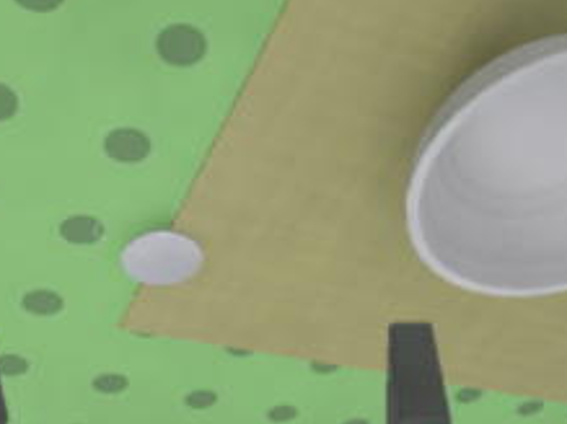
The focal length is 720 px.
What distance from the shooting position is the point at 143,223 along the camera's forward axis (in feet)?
0.714

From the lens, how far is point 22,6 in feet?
0.540

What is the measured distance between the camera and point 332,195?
0.702ft

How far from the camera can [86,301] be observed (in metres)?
0.239

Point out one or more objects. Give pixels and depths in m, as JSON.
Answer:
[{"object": "coin", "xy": [161, 257], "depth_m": 0.222}]

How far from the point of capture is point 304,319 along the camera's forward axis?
10.03 inches
